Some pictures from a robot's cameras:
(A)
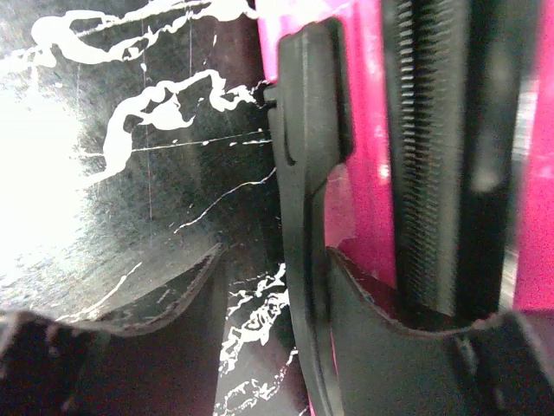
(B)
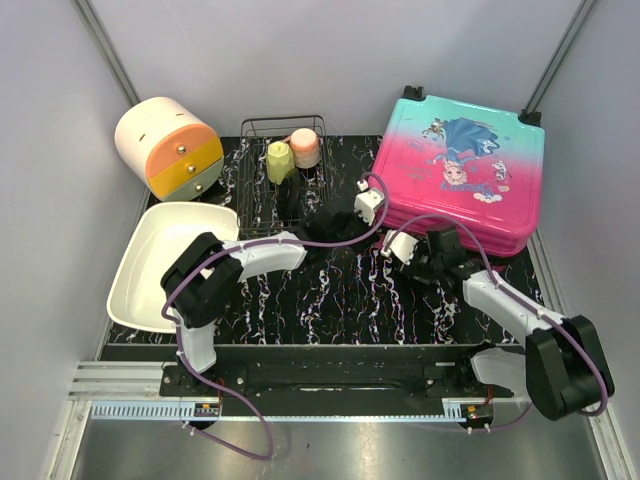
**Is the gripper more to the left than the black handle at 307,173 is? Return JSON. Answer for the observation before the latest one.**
{"estimate": true}

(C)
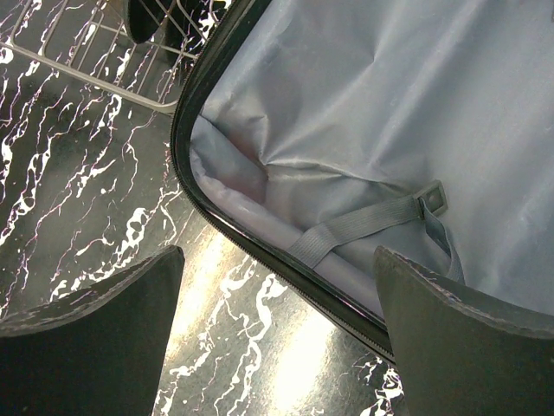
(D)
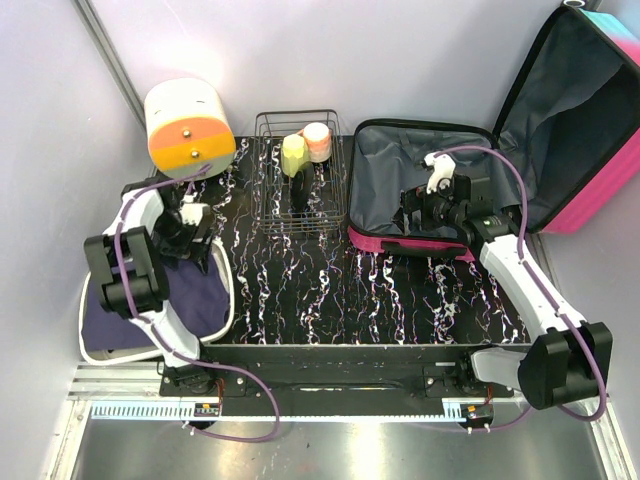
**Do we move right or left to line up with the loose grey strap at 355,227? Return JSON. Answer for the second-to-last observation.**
{"estimate": "right"}

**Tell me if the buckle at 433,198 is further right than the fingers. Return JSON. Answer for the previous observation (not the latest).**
{"estimate": true}

